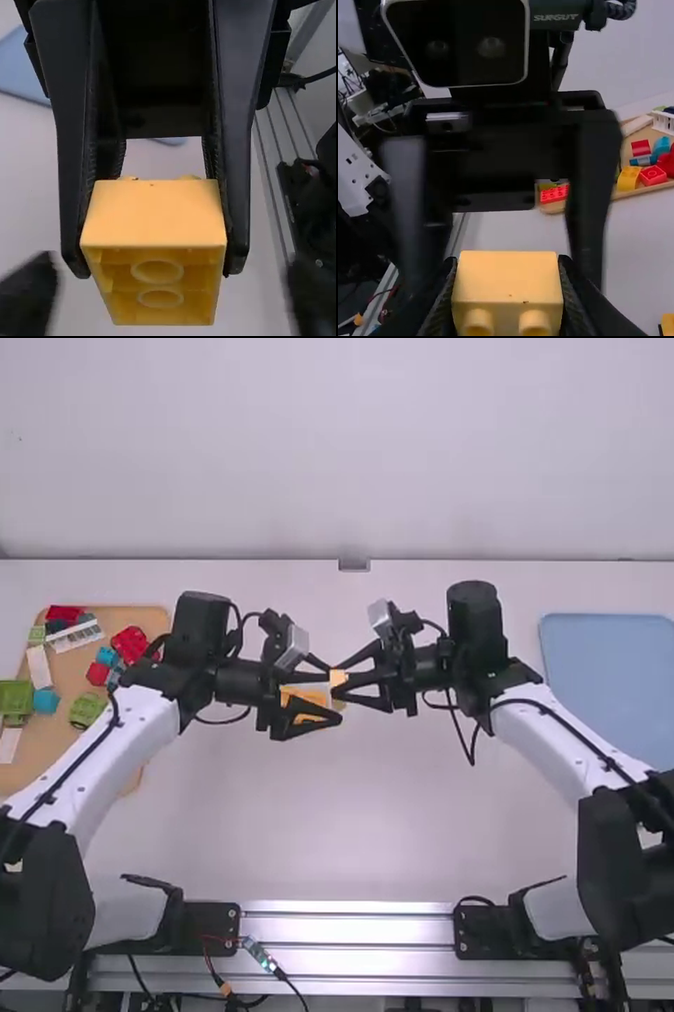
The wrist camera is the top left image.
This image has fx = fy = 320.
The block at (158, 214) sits 1.3 in from the gripper's fingertips.
